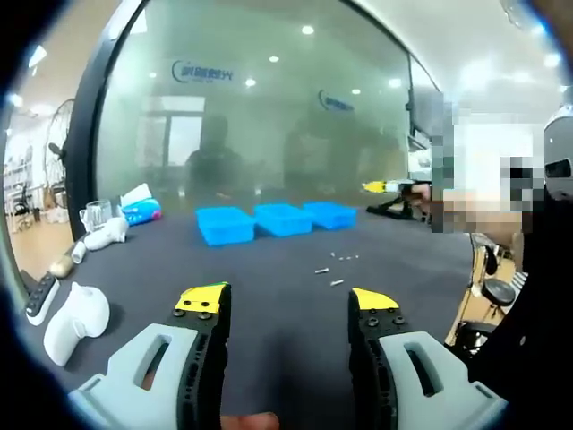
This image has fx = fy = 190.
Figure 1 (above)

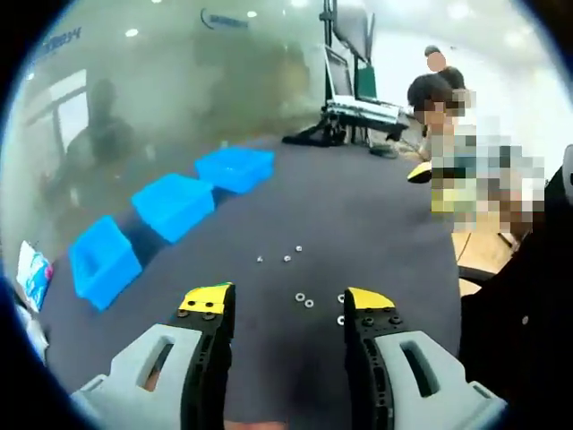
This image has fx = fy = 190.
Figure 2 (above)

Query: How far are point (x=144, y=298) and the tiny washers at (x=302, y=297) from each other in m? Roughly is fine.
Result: 0.21
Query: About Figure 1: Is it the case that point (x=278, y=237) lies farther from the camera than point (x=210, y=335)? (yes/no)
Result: Yes.
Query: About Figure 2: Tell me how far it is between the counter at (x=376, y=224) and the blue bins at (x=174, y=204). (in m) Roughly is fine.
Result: 0.33
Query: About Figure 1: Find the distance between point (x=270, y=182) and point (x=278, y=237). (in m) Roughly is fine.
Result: 0.34
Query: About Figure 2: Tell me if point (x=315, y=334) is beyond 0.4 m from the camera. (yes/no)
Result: No.
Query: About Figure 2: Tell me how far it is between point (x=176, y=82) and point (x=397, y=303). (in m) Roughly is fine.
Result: 0.69
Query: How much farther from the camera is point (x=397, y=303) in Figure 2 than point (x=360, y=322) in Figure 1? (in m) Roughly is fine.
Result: 0.10
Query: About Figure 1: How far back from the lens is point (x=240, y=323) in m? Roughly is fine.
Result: 0.18
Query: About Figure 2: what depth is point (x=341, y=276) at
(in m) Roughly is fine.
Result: 0.21
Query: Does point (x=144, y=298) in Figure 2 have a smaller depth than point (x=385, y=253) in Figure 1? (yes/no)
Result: Yes.
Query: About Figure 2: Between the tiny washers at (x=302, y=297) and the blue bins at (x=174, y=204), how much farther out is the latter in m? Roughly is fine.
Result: 0.08
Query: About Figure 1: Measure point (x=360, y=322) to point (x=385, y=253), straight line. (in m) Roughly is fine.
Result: 0.39
